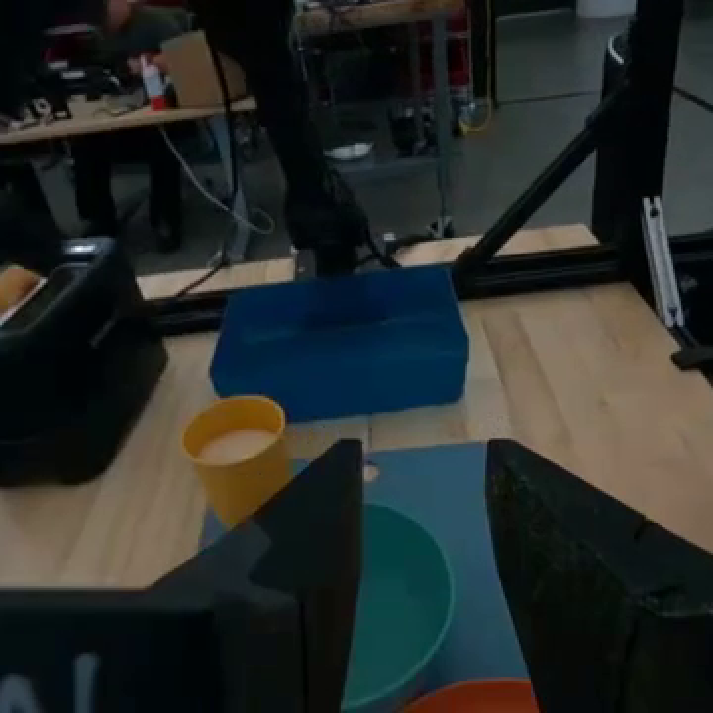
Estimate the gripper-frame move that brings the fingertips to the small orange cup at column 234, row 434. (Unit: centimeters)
It's 12.6 centimeters to the left, 17.4 centimeters down and 36.8 centimeters forward in the gripper's frame.
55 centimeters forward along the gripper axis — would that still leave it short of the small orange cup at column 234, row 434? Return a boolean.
false
